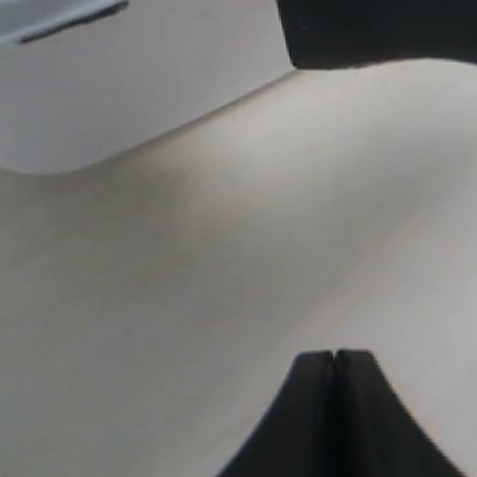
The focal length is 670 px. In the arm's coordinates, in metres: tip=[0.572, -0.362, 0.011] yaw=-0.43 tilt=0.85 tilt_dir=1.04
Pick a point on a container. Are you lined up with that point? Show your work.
Container: at (68, 45)
Where the gripper would land if it went straight down: (316, 437)
Gap right in the image ≈ -0.054 m
Gap up in the image ≈ 0.063 m
Image right, in the arm's axes = (cos(yaw), sin(yaw)) = (cos(-0.43), sin(-0.43)) = (0.909, -0.417)
Image up, in the arm's axes = (-sin(yaw), cos(yaw)) = (0.417, 0.909)
Move = gap right × image right + gap up × image up = -0.054 × (0.909, -0.417) + 0.063 × (0.417, 0.909) = (-0.023, 0.080) m
Goal = tip + move = (0.572, -0.362) + (-0.023, 0.080) = (0.549, -0.282) m
Length of the move = √((-0.023)² + 0.080²) = 0.083 m
Lined up (within 0.02 m)? 0.083 ≥ 0.02, so no
